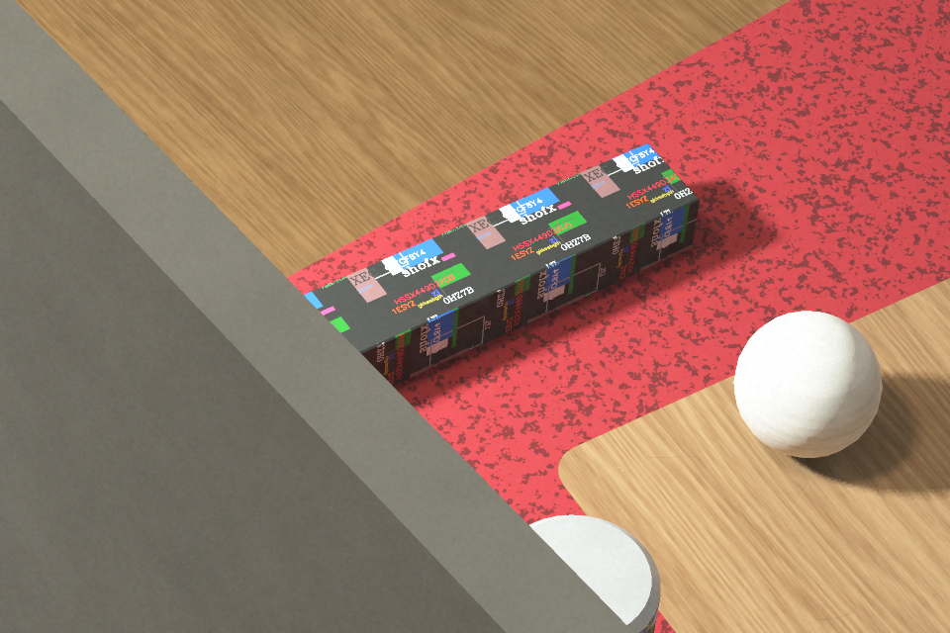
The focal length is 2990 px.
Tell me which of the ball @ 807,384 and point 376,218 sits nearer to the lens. The ball @ 807,384.
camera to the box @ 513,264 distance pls About 1.39 m.
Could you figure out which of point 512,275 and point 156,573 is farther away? Point 512,275.
